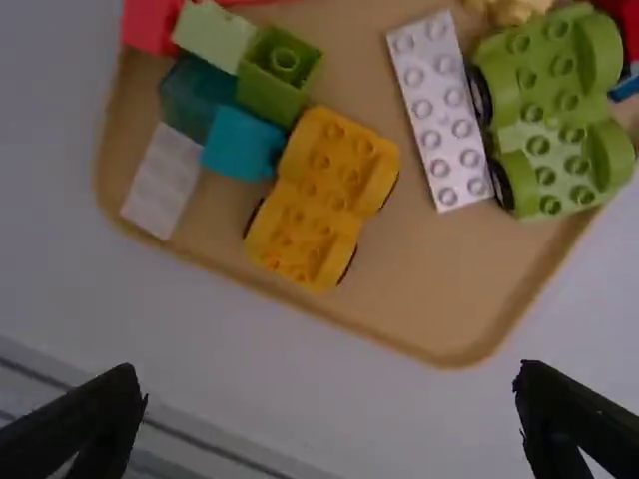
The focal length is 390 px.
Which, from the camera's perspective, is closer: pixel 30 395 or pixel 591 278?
pixel 591 278

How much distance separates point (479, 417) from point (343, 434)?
10.0 cm

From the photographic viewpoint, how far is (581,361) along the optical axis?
256 millimetres

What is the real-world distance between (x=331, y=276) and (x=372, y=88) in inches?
4.07

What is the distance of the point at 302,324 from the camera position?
262 millimetres

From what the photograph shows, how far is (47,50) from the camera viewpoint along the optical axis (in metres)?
0.215

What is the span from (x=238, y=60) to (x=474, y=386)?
0.250 m

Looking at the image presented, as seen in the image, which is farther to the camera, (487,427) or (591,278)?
(487,427)

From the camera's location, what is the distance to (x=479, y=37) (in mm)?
193

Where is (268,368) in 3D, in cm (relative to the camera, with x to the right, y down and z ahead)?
(-4.3, 8.9, 27.7)

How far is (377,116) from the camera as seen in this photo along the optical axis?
21.1 centimetres

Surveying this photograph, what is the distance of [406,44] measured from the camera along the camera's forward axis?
191mm

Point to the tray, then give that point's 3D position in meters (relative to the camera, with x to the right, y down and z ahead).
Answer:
(430,310), at (0.065, 0.043, 0.249)

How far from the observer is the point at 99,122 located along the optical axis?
0.739 feet

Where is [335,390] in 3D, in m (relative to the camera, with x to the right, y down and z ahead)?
(0.006, 0.106, 0.278)

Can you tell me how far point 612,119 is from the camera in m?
0.184

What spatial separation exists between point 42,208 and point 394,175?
0.223 m

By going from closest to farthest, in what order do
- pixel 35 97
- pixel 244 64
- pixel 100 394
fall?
pixel 100 394 → pixel 244 64 → pixel 35 97
